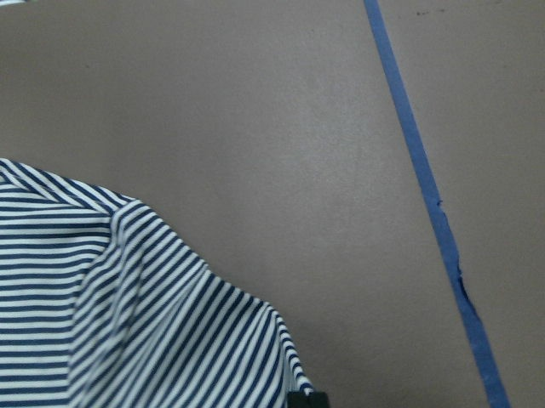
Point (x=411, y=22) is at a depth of 29.1 cm.
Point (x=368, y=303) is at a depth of 21.8 cm.
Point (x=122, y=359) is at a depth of 20.7 cm.
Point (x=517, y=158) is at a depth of 24.6 cm.
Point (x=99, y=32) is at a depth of 30.4 cm.
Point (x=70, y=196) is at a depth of 24.8 cm.
